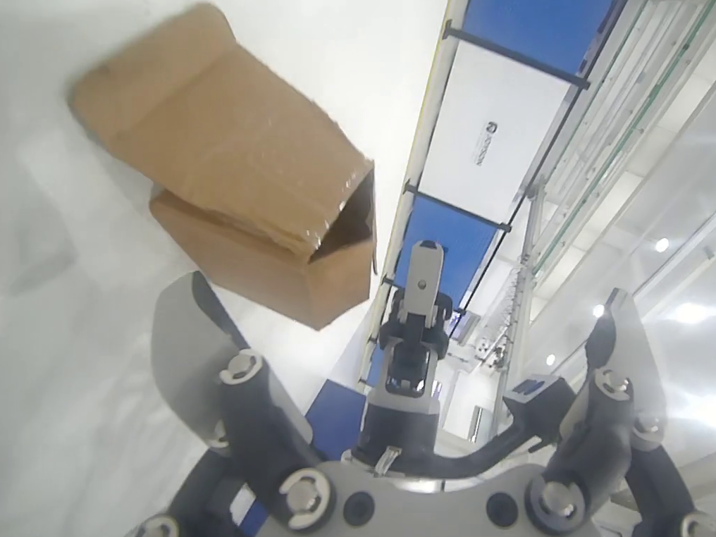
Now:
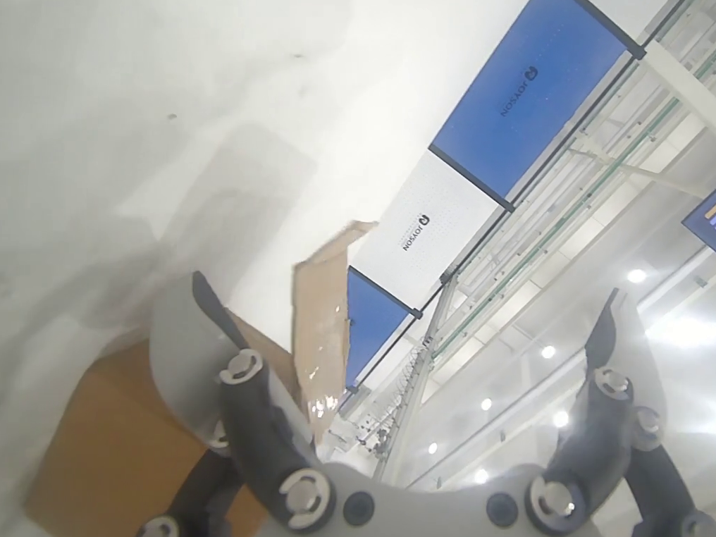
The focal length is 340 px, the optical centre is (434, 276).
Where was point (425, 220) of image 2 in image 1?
[493, 127]
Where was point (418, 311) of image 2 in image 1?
[506, 225]
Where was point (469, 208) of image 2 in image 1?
[538, 99]
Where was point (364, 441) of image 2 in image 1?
[485, 360]
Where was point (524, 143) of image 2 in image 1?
[589, 3]
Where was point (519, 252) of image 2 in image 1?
[609, 140]
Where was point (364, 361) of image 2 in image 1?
[463, 286]
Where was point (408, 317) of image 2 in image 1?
[497, 233]
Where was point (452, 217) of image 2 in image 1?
[521, 116]
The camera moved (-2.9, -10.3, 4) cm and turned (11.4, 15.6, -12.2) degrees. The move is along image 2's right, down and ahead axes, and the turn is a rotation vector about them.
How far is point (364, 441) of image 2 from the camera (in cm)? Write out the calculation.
Match in image 1: (485, 360)
Lens distortion: small
Without the rotation = (485, 360) rotated by (-11.4, -15.6, 12.2) degrees = (364, 437)
Disparity in y = 437 - 441 = -4 px, too small to triangulate
Depth ≈ 778.6 cm
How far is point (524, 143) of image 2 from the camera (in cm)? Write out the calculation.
Match in image 1: (589, 3)
Lens distortion: too large to triangulate
Depth ≈ 274.9 cm
